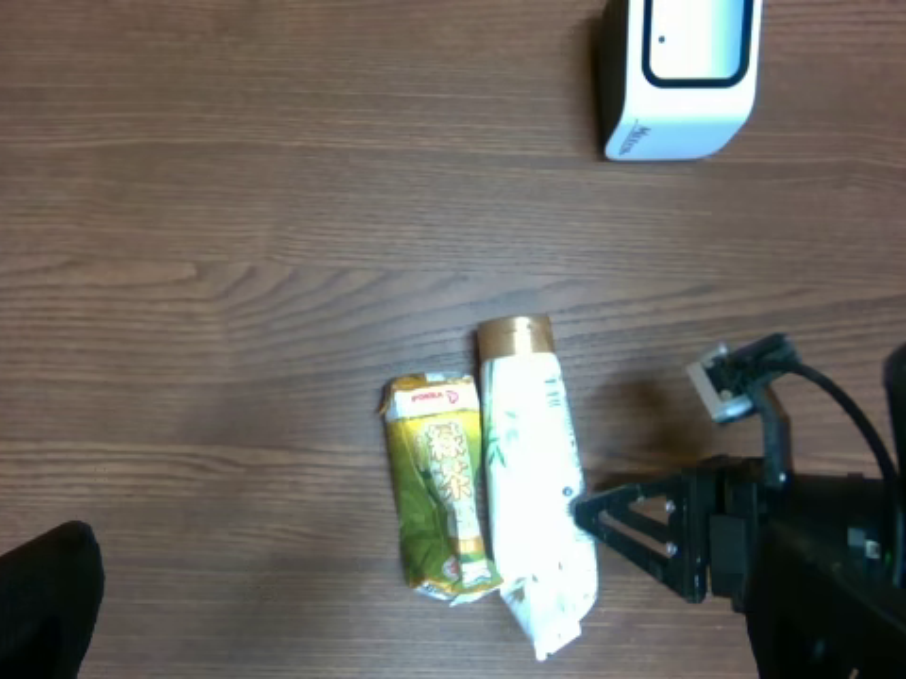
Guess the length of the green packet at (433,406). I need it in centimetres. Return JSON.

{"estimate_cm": 13.5}

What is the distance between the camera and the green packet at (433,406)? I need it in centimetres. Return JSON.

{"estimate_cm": 37.3}

